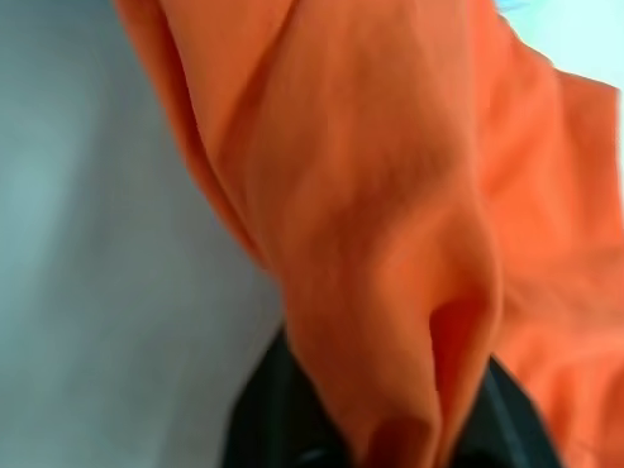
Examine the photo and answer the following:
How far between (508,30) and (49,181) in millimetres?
128

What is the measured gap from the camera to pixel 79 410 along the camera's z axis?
98mm

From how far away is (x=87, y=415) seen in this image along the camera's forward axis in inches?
3.87

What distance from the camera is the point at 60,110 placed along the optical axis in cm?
10.4

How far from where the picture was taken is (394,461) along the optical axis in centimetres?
5.8

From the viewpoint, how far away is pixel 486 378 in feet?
0.201

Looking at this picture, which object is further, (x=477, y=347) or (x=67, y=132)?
(x=67, y=132)

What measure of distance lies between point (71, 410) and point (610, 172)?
0.175 meters

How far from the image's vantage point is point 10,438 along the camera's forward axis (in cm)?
9.2

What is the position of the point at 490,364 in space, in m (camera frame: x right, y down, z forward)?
(0.023, 0.017, 0.063)

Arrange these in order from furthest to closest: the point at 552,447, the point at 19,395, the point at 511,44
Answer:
the point at 511,44, the point at 19,395, the point at 552,447

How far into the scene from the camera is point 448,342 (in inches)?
2.39

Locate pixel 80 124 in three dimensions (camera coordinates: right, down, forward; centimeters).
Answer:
(-4.8, -2.3, 10.5)

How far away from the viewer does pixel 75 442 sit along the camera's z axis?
96 mm

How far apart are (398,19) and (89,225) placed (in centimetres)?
7.3

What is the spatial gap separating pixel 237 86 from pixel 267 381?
3.9cm

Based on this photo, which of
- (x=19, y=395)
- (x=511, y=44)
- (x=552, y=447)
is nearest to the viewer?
(x=552, y=447)

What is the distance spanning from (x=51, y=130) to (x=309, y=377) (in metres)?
0.078

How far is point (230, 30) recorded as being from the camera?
0.218 feet

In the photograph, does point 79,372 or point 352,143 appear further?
point 79,372

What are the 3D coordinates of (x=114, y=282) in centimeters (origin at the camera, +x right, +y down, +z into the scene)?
(-4.1, 1.0, 10.4)

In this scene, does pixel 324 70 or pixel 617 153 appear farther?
pixel 617 153
